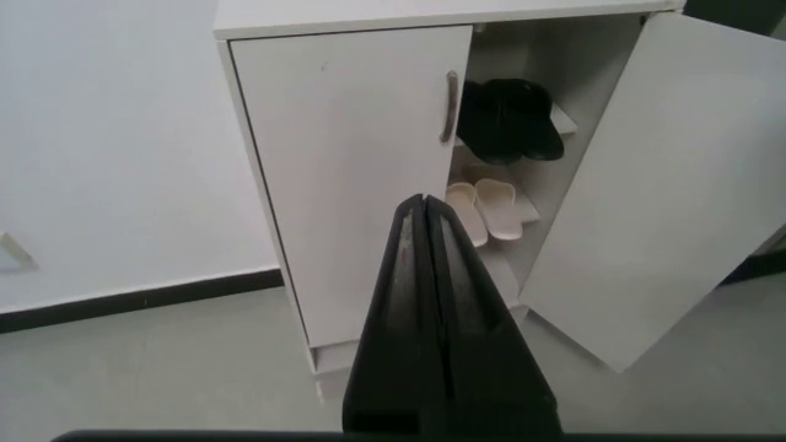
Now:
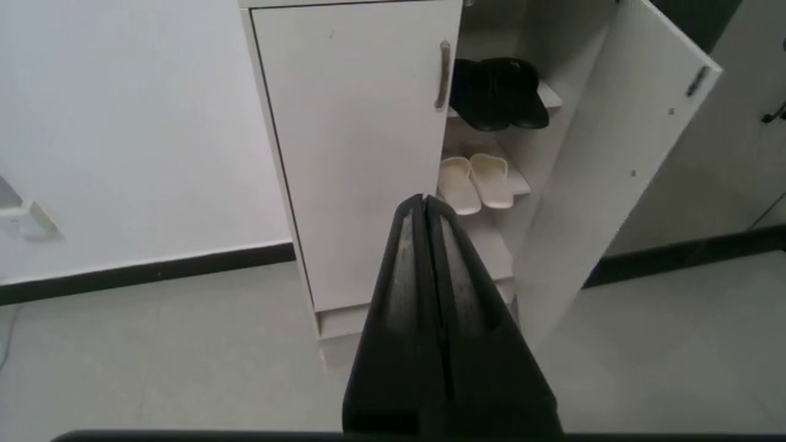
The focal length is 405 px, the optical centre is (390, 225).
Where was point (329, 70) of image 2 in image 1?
[321, 104]
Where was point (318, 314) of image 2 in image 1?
[314, 349]
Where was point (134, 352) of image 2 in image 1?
[116, 389]
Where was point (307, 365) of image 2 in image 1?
[302, 402]
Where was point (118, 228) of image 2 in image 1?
[99, 257]
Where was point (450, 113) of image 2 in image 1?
[456, 143]
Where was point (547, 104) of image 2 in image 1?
[560, 131]
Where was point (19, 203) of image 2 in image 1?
out of view
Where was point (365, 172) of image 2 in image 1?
[362, 209]
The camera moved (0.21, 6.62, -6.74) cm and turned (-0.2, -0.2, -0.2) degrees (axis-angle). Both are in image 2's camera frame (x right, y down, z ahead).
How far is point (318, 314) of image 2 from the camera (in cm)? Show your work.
Same point in image 1: (314, 349)
Lens distortion: small
Without the rotation = (314, 349) rotated by (0.2, 0.2, 0.2) degrees = (315, 347)
Shift in y = 347 - 314 = 33 px
Pixels from centre = 347 - 225 = 122 px
Depth = (focal length · move down - pixels from centre · move ahead) / shift = (405 · 6.62 - 122 · (-6.74)) / 33 = (2681.1 - (-822.28)) / 33 = 3503.38 / 33 = 106.2 cm
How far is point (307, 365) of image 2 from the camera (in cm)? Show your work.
Same point in image 1: (302, 402)
Lens distortion: small
Without the rotation = (302, 402) rotated by (0.2, 0.2, 0.2) degrees = (303, 400)
Shift in y = 400 - 365 = 35 px
Pixels from centre = 400 - 225 = 175 px
Depth = (focal length · move down - pixels from centre · move ahead) / shift = (405 · 6.62 - 175 · (-6.74)) / 35 = (2681.1 - (-1179.5)) / 35 = 3860.6 / 35 = 110.3 cm
